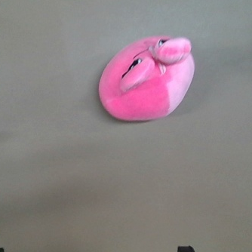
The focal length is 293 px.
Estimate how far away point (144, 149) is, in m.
0.662
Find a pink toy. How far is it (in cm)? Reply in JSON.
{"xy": [146, 84], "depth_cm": 49.7}
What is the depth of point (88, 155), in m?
0.665
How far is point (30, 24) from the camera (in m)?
0.610
